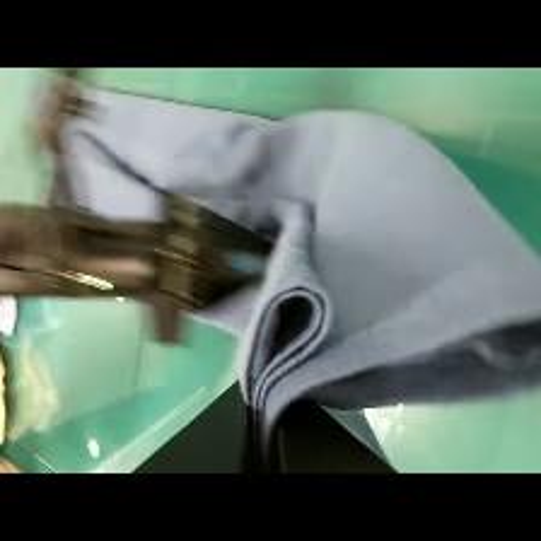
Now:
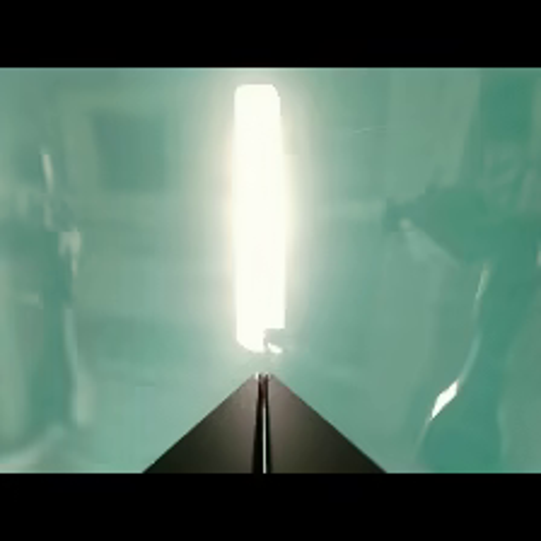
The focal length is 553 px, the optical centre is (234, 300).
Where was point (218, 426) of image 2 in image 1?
on the gripper
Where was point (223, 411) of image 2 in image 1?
on the gripper
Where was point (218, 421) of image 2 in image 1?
on the gripper
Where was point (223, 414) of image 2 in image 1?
on the gripper
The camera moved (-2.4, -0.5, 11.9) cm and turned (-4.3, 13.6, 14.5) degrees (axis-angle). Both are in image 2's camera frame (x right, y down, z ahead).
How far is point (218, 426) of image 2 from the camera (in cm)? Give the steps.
Match in image 1: it moves with the camera, so can't triangulate
Depth ≈ 12.6 cm
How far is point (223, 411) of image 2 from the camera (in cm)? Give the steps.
Match in image 1: it moves with the camera, so can't triangulate
Depth ≈ 13.6 cm
